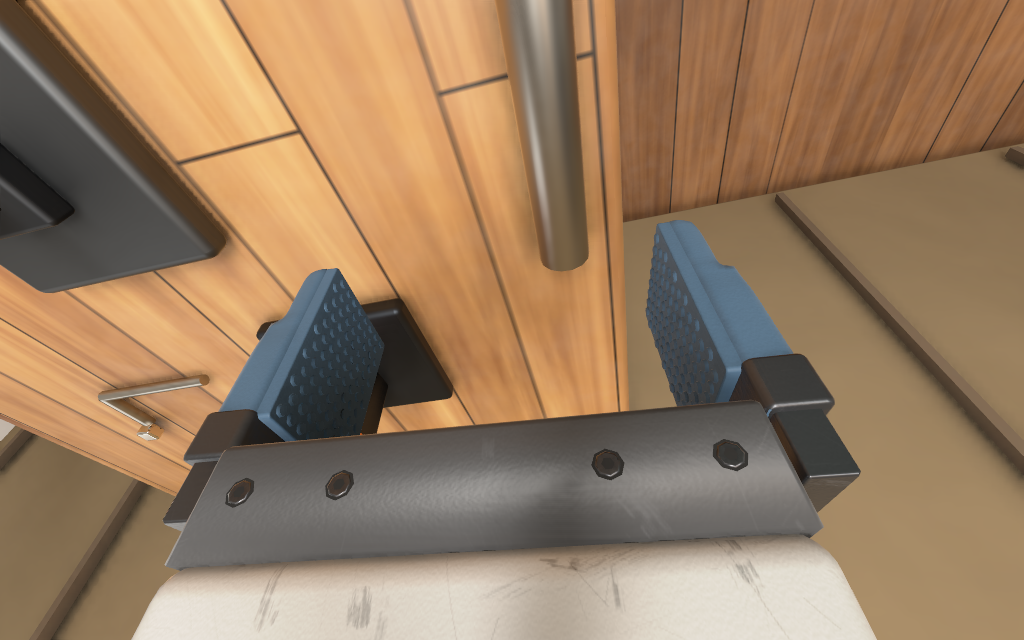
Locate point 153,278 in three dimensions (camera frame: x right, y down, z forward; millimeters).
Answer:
(-295, -34, 328)

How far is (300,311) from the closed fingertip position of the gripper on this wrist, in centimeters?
5.9

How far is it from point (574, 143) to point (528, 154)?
0.026 metres

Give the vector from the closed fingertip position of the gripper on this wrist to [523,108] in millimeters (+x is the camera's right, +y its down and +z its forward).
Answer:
(9, -102, 78)

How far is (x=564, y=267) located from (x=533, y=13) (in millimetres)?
145

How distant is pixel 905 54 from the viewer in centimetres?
88.0

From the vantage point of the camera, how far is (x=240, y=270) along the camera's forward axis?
12.72 inches

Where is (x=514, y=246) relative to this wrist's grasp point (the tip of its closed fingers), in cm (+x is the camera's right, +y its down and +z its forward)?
(0.5, -4.8, 17.8)

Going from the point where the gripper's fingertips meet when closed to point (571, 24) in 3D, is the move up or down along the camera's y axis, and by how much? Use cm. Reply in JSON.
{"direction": "up", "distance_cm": 12.9}

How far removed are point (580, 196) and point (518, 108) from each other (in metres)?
0.064

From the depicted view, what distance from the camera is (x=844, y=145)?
1.023 metres

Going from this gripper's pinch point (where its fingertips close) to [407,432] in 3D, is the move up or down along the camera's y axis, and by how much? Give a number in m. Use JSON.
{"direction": "down", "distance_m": 0.029}

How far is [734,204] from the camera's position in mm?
1003

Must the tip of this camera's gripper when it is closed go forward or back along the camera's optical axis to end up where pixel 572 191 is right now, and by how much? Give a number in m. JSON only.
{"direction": "forward", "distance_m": 0.109}

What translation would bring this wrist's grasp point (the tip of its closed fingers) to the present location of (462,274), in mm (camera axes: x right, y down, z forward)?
(-37, -28, 197)

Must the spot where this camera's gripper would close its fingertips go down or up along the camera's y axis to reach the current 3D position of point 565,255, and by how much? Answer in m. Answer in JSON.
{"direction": "up", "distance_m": 0.035}

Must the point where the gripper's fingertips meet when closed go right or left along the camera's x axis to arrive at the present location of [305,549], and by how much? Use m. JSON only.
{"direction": "left", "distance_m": 0.027}

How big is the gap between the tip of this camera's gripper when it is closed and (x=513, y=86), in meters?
0.133

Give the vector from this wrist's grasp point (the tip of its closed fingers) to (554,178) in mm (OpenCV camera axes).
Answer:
(28, -73, 100)

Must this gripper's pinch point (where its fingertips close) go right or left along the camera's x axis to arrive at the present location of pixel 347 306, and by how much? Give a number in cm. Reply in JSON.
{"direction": "left", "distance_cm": 4.8}
